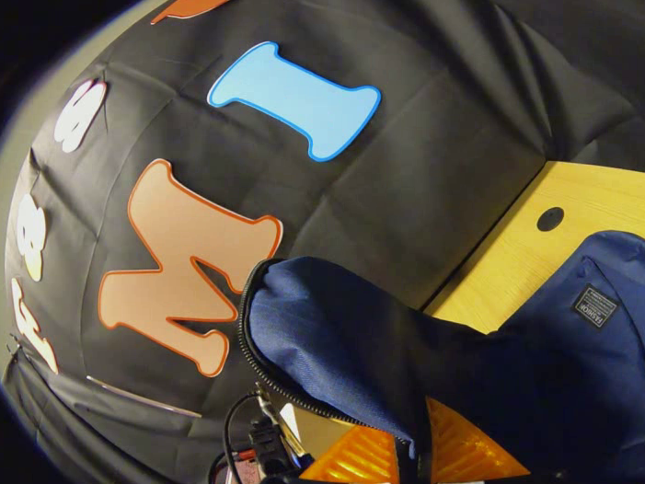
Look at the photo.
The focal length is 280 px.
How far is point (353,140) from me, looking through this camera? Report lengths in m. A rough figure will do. 0.35 metres
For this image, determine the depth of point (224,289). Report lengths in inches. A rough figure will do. 16 inches
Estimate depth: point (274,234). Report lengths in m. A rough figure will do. 0.38 metres
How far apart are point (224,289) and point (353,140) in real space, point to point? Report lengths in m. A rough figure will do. 0.30 metres
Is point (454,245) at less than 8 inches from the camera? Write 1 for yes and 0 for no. 0
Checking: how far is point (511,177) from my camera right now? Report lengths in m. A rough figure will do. 0.36 metres
